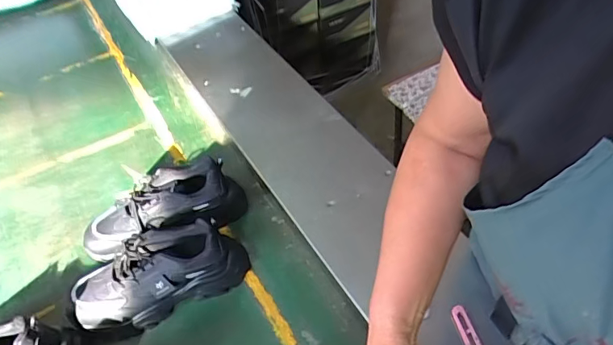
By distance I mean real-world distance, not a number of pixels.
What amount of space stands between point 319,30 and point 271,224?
1.036 meters

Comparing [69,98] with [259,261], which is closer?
[259,261]

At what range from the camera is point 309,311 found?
2.544 feet

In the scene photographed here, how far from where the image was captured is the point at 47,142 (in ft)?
3.846

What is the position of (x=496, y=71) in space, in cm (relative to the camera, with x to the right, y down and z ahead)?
(12.2, -6.5, 29.6)

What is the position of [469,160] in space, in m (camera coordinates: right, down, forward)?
(0.167, -0.013, 0.471)

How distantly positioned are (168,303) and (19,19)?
1385mm

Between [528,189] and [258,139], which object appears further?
[258,139]

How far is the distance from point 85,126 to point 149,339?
0.678m

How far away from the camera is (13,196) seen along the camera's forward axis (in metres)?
1.013

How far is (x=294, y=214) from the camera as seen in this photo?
880 millimetres

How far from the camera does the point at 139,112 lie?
1.213 metres

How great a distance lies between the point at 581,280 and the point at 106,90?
1.257m

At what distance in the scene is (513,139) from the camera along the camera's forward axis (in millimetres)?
291

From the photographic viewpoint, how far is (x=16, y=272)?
0.899m

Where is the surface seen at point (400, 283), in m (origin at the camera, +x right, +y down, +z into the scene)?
(0.090, 0.106, 0.439)

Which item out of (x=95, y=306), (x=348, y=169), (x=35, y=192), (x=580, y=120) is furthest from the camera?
(x=35, y=192)

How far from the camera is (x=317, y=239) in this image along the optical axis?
88.1 centimetres

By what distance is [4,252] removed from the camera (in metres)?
0.917

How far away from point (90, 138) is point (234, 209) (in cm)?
51.6

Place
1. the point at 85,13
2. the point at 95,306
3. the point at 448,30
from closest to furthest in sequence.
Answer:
the point at 448,30 < the point at 95,306 < the point at 85,13

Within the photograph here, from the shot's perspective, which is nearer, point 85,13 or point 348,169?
point 348,169
